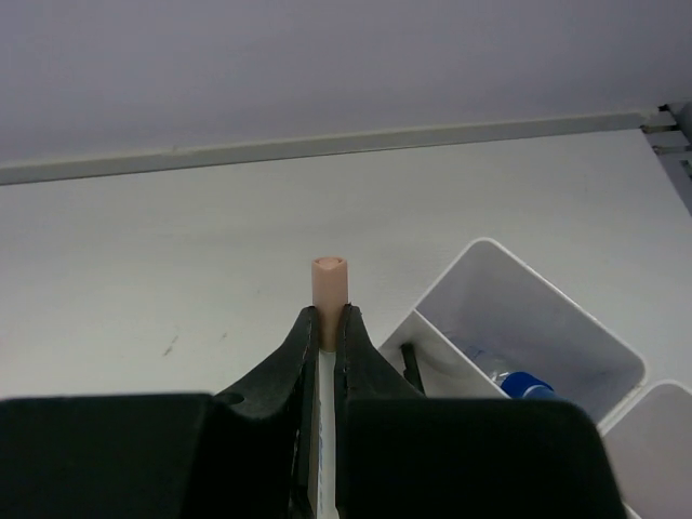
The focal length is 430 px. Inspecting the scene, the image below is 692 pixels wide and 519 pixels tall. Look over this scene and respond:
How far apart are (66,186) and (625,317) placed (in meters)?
0.519

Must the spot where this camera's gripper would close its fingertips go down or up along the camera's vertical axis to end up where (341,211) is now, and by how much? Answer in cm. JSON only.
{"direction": "up", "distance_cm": 6.6}

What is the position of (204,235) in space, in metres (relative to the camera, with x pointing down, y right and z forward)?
(-0.025, -0.129, 0.383)

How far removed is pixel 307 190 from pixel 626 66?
330 millimetres

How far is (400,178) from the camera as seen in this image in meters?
0.404

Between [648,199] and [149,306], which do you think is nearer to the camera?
[149,306]

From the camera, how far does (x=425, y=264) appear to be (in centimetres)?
35.7

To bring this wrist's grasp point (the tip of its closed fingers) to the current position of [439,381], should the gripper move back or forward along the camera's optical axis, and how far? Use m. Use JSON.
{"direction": "forward", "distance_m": 0.083}

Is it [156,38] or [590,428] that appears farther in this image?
[156,38]

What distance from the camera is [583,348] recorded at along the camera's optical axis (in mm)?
199

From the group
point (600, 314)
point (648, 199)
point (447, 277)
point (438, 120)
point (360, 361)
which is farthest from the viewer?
point (438, 120)

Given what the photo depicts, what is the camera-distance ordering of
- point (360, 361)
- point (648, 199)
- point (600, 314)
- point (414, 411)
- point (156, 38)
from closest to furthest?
point (414, 411)
point (360, 361)
point (600, 314)
point (156, 38)
point (648, 199)

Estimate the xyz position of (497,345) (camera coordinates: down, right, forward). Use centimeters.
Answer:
(4.9, 8.9, 25.3)

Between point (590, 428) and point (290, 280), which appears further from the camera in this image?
point (290, 280)

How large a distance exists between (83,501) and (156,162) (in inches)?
18.25

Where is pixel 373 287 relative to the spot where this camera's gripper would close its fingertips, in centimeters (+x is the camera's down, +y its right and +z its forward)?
(0.1, 2.6, 20.0)

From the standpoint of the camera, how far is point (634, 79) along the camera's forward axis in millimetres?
420

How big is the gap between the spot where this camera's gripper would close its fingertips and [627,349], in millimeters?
128

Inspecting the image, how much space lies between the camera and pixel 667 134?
1.429 feet

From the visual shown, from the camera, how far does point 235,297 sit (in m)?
0.350

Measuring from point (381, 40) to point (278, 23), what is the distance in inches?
3.48

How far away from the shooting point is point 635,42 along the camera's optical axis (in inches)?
15.17

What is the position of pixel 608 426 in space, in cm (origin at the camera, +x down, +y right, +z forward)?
(6.9, 10.9, 17.7)

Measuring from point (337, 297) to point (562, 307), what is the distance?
0.117 meters

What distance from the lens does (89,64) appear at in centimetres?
36.8

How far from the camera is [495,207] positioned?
1.256 ft

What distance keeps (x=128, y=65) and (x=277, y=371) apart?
38.6cm
